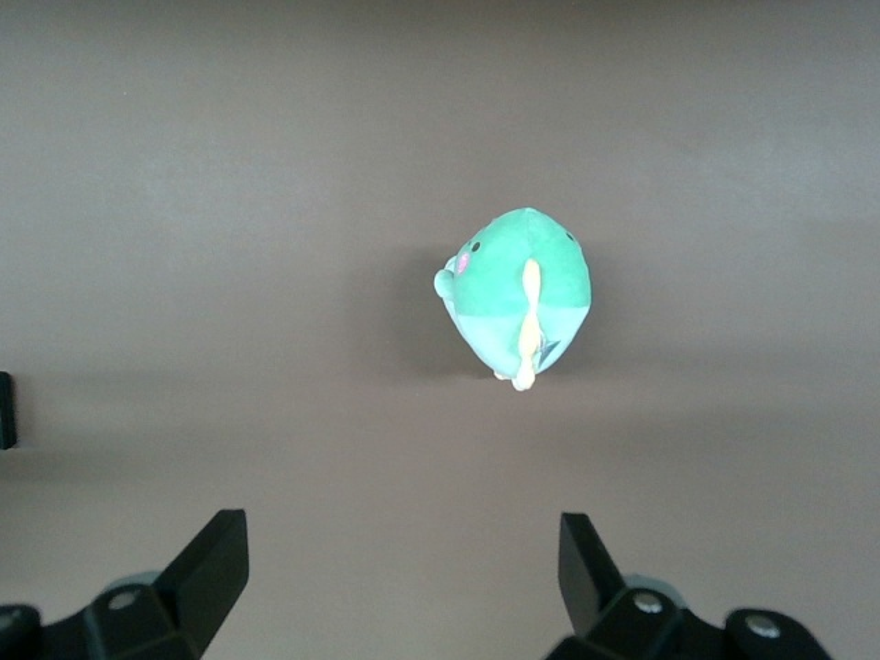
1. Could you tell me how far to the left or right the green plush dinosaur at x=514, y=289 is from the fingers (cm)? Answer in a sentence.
The TCP must translate sideways to align with the green plush dinosaur at x=514, y=289, by 6.2 cm right.
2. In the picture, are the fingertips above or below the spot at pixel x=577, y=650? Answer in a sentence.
In the picture, the fingertips are above the spot at pixel x=577, y=650.
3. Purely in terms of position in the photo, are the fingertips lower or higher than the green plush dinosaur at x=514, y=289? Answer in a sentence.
The fingertips are lower in the photo.
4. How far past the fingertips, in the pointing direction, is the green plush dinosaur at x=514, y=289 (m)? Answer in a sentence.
Looking down the gripper's axis, the fingertips are behind the green plush dinosaur at x=514, y=289 by 0.210 m.
